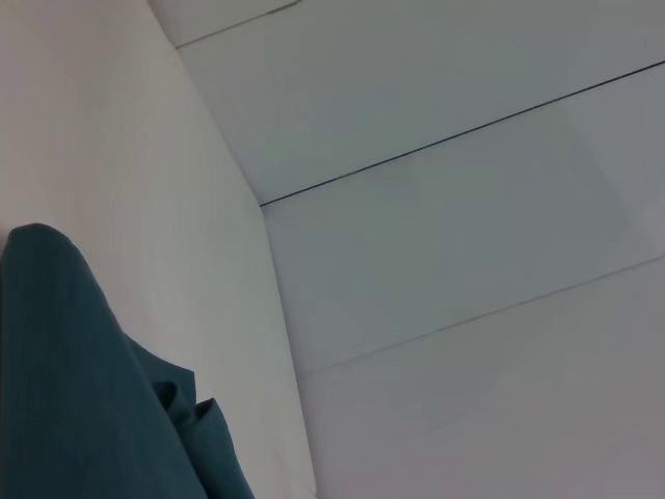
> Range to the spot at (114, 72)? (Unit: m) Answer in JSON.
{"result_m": 0.626}
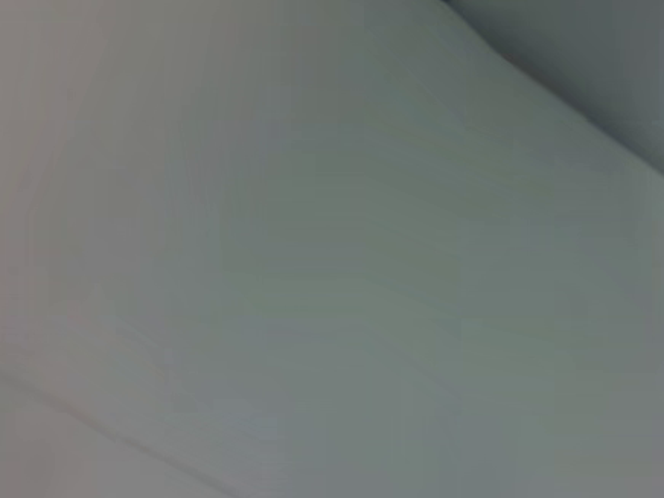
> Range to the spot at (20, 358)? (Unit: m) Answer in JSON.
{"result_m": 0.303}
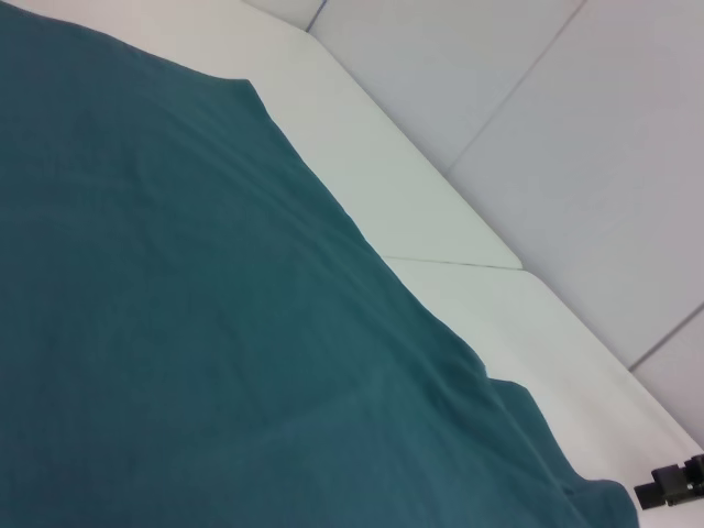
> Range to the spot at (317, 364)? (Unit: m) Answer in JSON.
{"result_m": 0.444}
